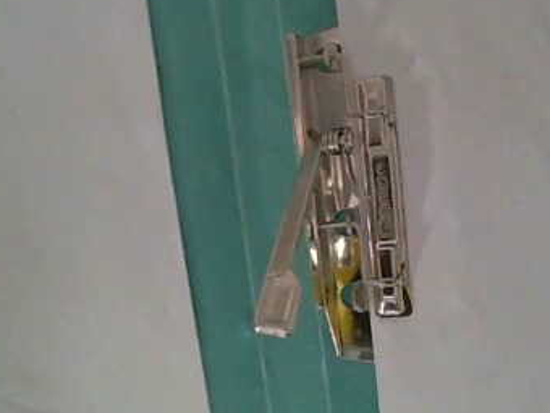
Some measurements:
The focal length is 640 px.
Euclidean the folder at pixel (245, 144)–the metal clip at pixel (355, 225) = 42 mm
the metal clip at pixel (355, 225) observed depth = 184 mm
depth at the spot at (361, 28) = 184 mm
